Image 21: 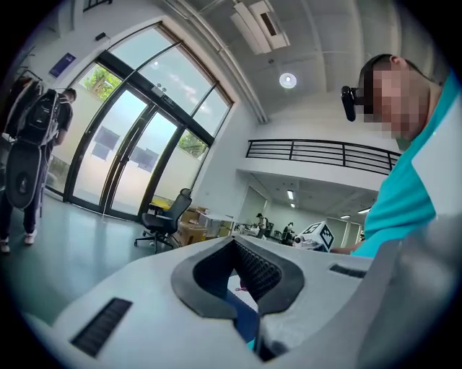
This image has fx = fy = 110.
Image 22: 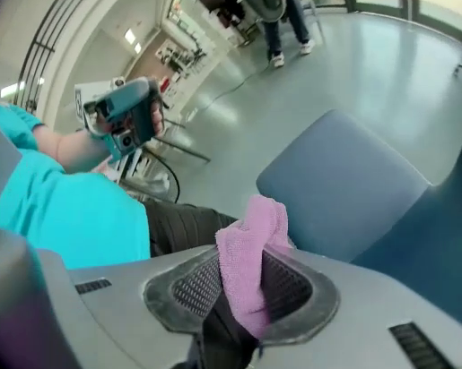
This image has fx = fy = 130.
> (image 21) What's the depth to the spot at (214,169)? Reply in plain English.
3.04 m, roughly.
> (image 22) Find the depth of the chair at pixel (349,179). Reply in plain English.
Around 0.26 m.
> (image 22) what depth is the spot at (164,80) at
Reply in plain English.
Approximately 3.54 m.
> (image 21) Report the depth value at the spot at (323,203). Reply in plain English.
Around 4.27 m.
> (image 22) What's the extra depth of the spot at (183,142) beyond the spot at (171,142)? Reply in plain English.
Roughly 0.83 m.
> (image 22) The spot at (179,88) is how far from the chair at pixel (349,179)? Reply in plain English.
Approximately 5.22 m.
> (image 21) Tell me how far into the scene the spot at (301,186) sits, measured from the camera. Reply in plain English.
It's roughly 3.50 m from the lens.
